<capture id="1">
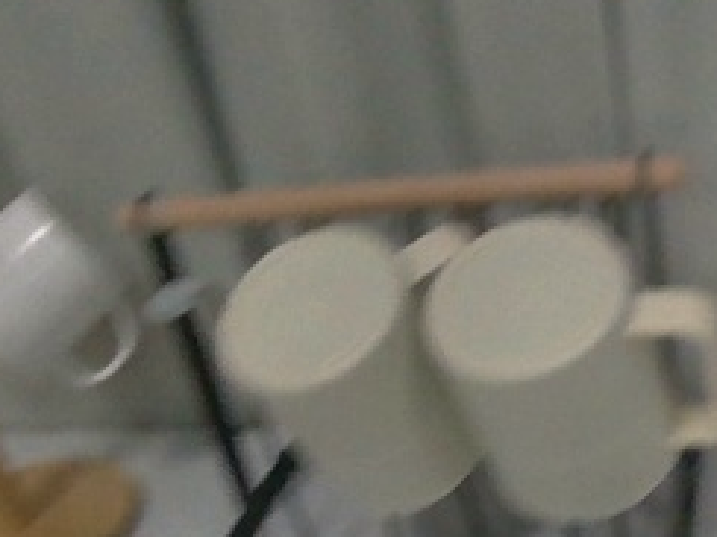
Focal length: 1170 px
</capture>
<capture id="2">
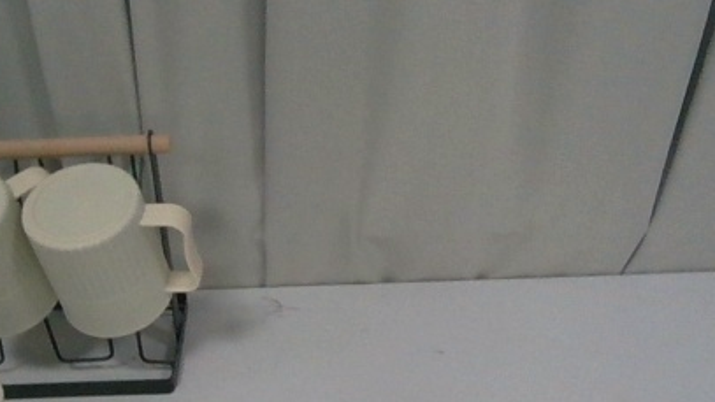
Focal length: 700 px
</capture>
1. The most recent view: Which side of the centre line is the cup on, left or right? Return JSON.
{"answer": "left"}
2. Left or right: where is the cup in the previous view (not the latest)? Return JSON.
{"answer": "right"}
